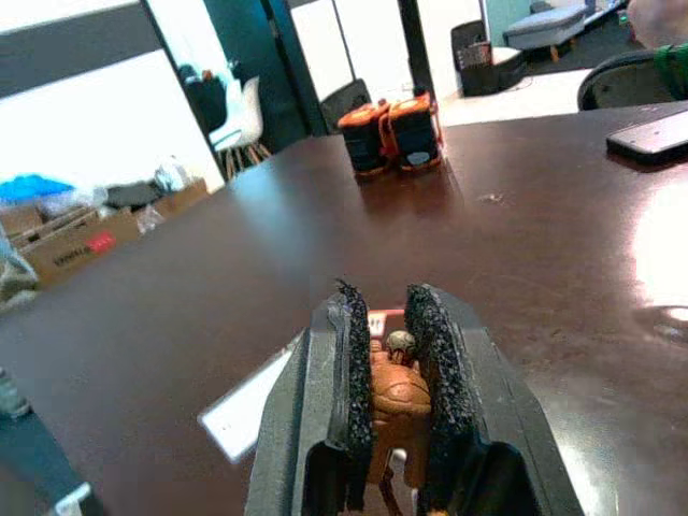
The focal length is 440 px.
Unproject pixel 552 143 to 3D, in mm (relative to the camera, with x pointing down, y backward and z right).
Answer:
(-140, -550, 264)

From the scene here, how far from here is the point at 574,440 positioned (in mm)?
220

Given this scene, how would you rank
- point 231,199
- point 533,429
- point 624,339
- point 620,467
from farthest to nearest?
point 231,199 > point 624,339 > point 620,467 > point 533,429

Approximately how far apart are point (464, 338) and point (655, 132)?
1.635 ft

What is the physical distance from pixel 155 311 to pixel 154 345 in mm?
74

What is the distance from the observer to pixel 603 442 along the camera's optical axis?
215mm

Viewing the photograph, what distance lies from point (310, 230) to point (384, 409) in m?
0.479

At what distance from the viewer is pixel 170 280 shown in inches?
22.09

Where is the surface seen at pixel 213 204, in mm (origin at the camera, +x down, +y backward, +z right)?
(-91, -801, -238)

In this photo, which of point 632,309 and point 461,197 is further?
point 461,197

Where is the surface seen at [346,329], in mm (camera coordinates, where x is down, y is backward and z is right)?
(15, -89, 1)

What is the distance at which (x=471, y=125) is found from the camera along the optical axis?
2.310 feet

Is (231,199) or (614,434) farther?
(231,199)

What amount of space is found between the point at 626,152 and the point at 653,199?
104mm

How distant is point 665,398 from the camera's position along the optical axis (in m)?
0.224

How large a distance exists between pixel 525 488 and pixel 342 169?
68.3 centimetres

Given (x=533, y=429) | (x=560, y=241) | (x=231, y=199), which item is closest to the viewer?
(x=533, y=429)

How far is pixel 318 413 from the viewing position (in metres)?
0.070

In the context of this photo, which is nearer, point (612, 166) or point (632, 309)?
point (632, 309)

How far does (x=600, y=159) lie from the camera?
0.472 metres

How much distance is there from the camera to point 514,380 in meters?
0.079

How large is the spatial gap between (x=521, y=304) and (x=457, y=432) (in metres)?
0.270

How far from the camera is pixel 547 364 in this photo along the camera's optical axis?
0.265 metres
